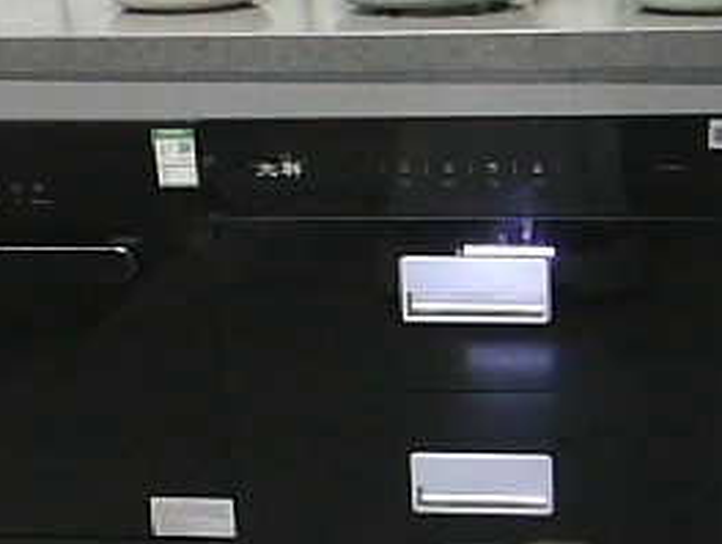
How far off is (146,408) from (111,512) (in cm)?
14.9

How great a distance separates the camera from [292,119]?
4.741ft

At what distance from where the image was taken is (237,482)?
5.271 feet

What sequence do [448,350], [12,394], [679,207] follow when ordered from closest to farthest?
[679,207]
[448,350]
[12,394]

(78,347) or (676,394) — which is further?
(78,347)

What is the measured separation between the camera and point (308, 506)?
160.1cm

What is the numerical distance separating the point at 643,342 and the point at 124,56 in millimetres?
622

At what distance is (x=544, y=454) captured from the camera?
152.1 cm

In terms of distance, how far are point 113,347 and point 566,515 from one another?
546 mm

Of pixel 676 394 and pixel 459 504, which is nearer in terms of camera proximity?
pixel 676 394

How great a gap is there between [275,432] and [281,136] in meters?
0.349

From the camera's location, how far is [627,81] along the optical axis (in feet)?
4.465

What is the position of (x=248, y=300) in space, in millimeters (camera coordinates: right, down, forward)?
(-123, 33, 1525)

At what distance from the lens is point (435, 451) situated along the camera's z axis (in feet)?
5.072

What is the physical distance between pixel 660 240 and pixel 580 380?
18.4 centimetres

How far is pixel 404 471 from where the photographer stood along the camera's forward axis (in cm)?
156.2

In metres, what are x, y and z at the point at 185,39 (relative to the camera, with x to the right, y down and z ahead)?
(-0.178, -0.237, 1.434)

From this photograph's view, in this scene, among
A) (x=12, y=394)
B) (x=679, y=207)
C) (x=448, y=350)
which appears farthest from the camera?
(x=12, y=394)

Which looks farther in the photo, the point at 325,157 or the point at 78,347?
the point at 78,347

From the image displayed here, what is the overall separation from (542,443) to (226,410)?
1.186 ft

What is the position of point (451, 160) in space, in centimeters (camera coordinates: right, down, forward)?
(9.4, -11.6, 142.6)

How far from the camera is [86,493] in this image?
164.9 cm

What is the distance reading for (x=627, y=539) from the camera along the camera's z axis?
5.042 feet
